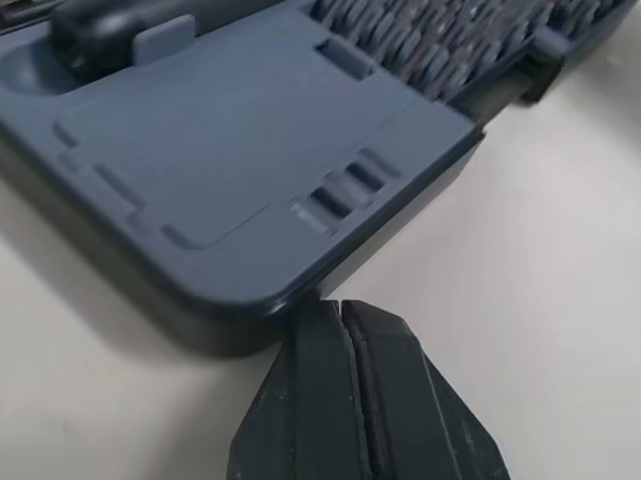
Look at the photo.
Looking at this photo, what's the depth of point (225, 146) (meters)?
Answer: 0.095 m.
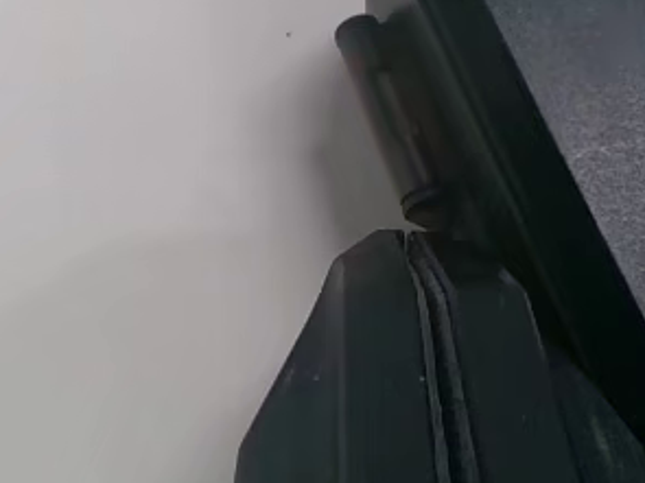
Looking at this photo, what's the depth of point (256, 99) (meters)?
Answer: 0.112 m.
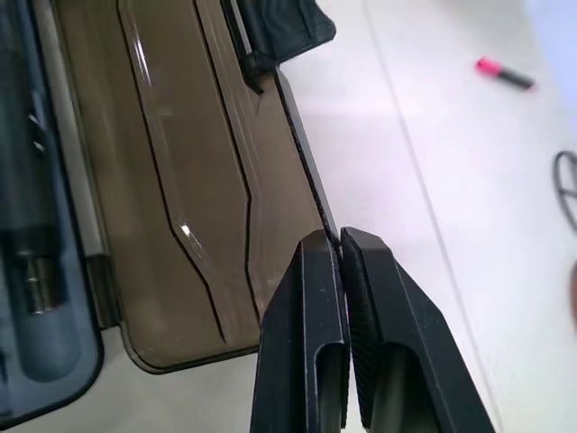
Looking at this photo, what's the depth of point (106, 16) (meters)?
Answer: 0.152 m.
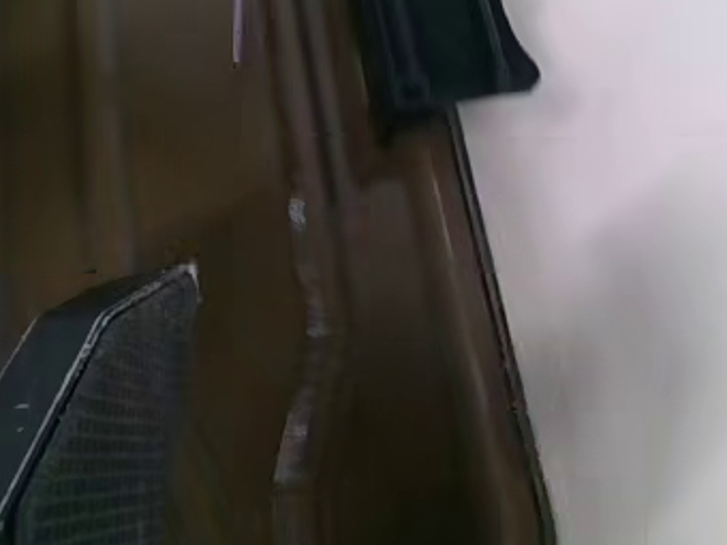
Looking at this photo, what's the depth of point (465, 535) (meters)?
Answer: 0.125 m.
